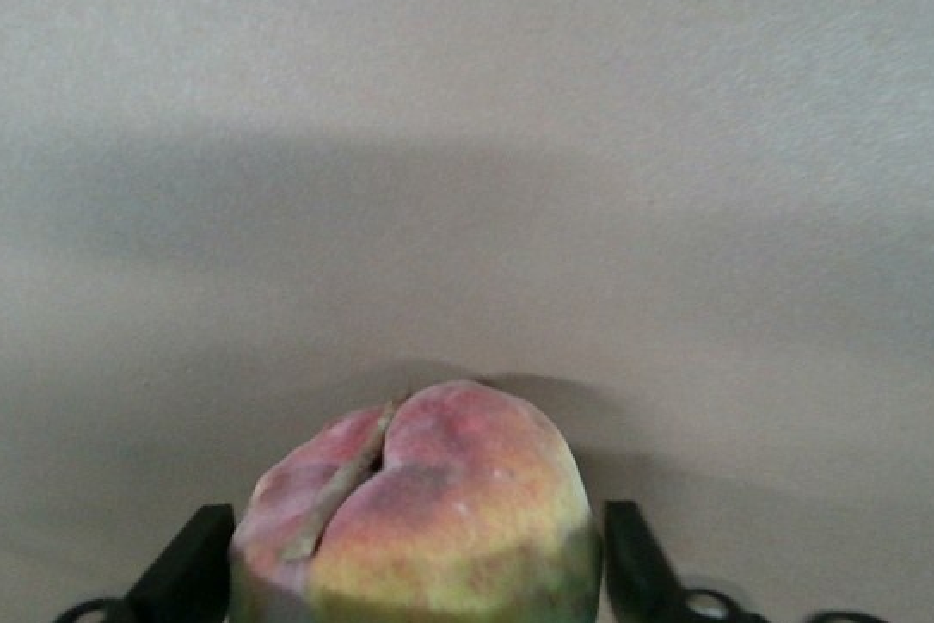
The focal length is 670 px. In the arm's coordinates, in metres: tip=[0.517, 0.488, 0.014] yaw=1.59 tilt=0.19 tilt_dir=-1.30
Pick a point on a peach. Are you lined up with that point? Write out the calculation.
Peach: pixel (420, 542)
Where the gripper would land: (421, 520)
Offset right in the picture ≈ 0.011 m
Offset up in the picture ≈ 0.021 m (as if seen from straight overhead; perspective puts the point's pixel below the landing spot)
Picture right, in the arm's axes = (cos(yaw), sin(yaw)) = (cos(1.59), sin(1.59)) = (-0.019, 1.000)
Picture up, in the arm's axes = (-sin(yaw), cos(yaw)) = (-1.000, -0.019)
Move = offset right × picture right + offset up × picture up = 0.011 × (-0.019, 1.000) + 0.021 × (-1.000, -0.019) = (-0.021, 0.011) m
Target = tip + move = (0.517, 0.488) + (-0.021, 0.011) = (0.496, 0.499) m
Length of the move = √((-0.021)² + 0.011²) = 0.024 m
Lined up (within 0.02 m)? 0.024 ≥ 0.02, so no
